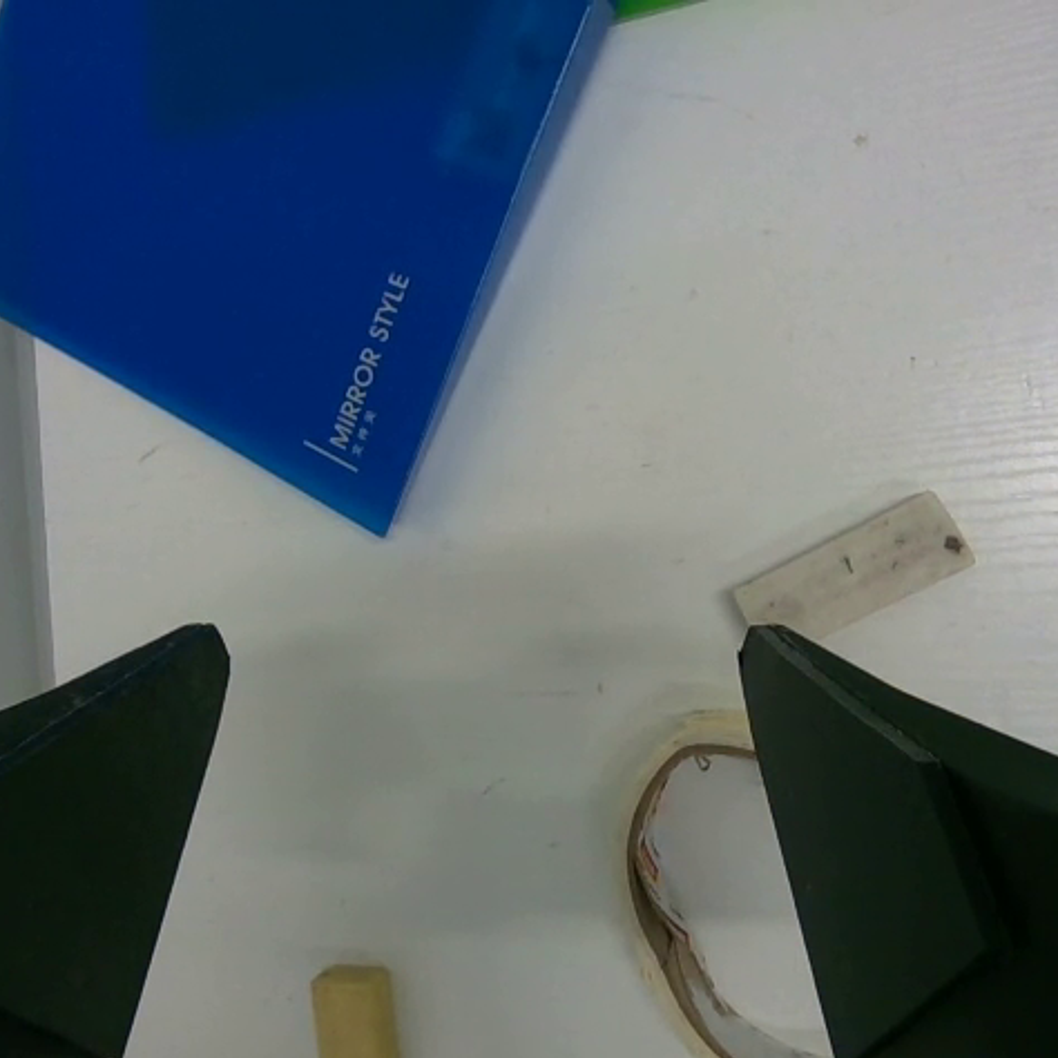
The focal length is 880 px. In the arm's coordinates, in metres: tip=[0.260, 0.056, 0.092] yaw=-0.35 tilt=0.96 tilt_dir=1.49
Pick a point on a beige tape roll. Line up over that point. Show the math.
Beige tape roll: pixel (670, 960)
Spot straight below the gripper: (618, 617)
Gap right in the picture ≈ 0.015 m
Gap up in the picture ≈ -0.091 m
Picture right, in the arm's axes = (cos(yaw), sin(yaw)) = (cos(-0.35), sin(-0.35)) = (0.939, -0.343)
Picture up, in the arm's axes = (-sin(yaw), cos(yaw)) = (0.343, 0.939)
Move = gap right × picture right + gap up × picture up = 0.015 × (0.939, -0.343) + (-0.091) × (0.343, 0.939) = (-0.017, -0.091) m
Target = tip + move = (0.260, 0.056) + (-0.017, -0.091) = (0.243, -0.035) m
Length of the move = √((-0.017)² + (-0.091)²) = 0.093 m
Lined up already (within 0.02 m)? 0.093 ≥ 0.02, so no
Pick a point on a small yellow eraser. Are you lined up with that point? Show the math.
Small yellow eraser: pixel (353, 998)
Spot straight below the gripper: (618, 617)
Gap right in the picture ≈ -0.079 m
Gap up in the picture ≈ -0.115 m
Picture right, in the arm's axes = (cos(yaw), sin(yaw)) = (cos(-0.35), sin(-0.35)) = (0.939, -0.343)
Picture up, in the arm's axes = (-sin(yaw), cos(yaw)) = (0.343, 0.939)
Move = gap right × picture right + gap up × picture up = -0.079 × (0.939, -0.343) + (-0.115) × (0.343, 0.939) = (-0.114, -0.081) m
Target = tip + move = (0.260, 0.056) + (-0.114, -0.081) = (0.146, -0.025) m
Length of the move = √((-0.114)² + (-0.081)²) = 0.140 m
Lined up (within 0.02 m)? 0.140 ≥ 0.02, so no
